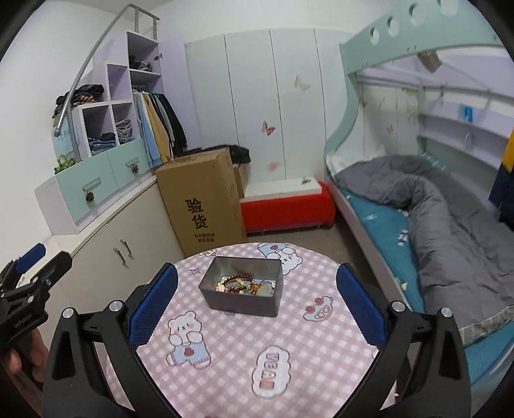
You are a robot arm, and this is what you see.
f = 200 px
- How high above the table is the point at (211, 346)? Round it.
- It's 0.00 m up.
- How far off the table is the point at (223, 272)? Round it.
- Its height is 0.02 m.
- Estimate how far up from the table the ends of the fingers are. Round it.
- I'd estimate 0.24 m.
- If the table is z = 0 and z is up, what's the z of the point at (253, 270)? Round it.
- It's 0.03 m up.
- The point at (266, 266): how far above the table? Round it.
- It's 0.05 m up.
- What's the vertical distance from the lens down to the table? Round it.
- It's 0.34 m up.
